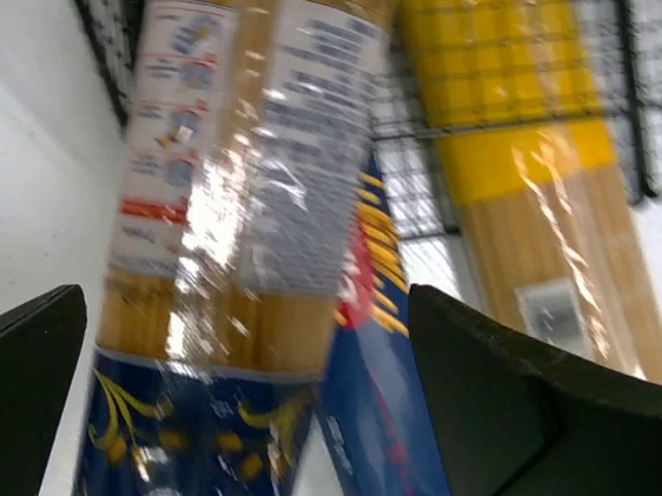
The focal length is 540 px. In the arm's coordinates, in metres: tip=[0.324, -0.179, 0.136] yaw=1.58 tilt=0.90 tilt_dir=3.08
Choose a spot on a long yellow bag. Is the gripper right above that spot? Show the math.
Long yellow bag: pixel (488, 18)
Going straight down, the gripper lands at: (241, 290)
Error right in the picture ≈ 0.119 m
Error up in the picture ≈ 0.118 m
Picture right, in the arm's axes = (cos(yaw), sin(yaw)) = (cos(1.58), sin(1.58)) = (-0.009, 1.000)
Picture up, in the arm's axes = (-sin(yaw), cos(yaw)) = (-1.000, -0.009)
Move = error right × picture right + error up × picture up = 0.119 × (-0.009, 1.000) + 0.118 × (-1.000, -0.009) = (-0.119, 0.118) m
Goal = tip + move = (0.324, -0.179) + (-0.119, 0.118) = (0.205, -0.061) m
Length of the move = √((-0.119)² + 0.118²) = 0.168 m
Lined up (within 0.02 m)? 0.168 ≥ 0.02, so no
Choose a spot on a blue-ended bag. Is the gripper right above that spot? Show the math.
Blue-ended bag: pixel (372, 412)
Going straight down, the gripper lands at: (241, 290)
Error right in the picture ≈ 0.056 m
Error up in the picture ≈ -0.057 m
Picture right, in the arm's axes = (cos(yaw), sin(yaw)) = (cos(1.58), sin(1.58)) = (-0.009, 1.000)
Picture up, in the arm's axes = (-sin(yaw), cos(yaw)) = (-1.000, -0.009)
Move = error right × picture right + error up × picture up = 0.056 × (-0.009, 1.000) + (-0.057) × (-1.000, -0.009) = (0.056, 0.057) m
Goal = tip + move = (0.324, -0.179) + (0.056, 0.057) = (0.380, -0.122) m
Length of the move = √(0.056² + 0.057²) = 0.080 m
Lined up (within 0.02 m)? 0.080 ≥ 0.02, so no
